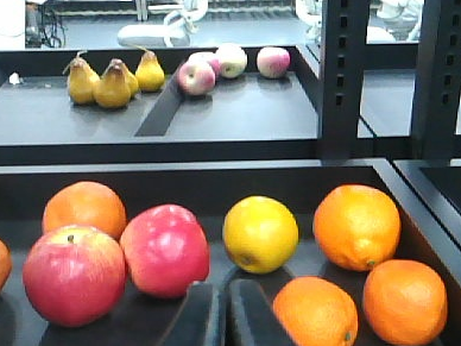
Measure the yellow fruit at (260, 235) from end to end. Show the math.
Physical size: about 8.4 cm
Endpoints: (260, 196), (260, 274)
Size in the image = 274 - 196 = 78 px
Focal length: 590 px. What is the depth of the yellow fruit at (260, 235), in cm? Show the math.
Depth = focal length * physical size / size in the image = 590 * 8.4 / 78 = 63.5 cm
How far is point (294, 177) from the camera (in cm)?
81.1
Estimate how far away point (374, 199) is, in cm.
64.6
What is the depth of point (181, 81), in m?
1.320
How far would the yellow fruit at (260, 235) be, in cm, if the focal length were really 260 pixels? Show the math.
Depth = focal length * physical size / size in the image = 260 * 8.4 / 78 = 28.0 cm
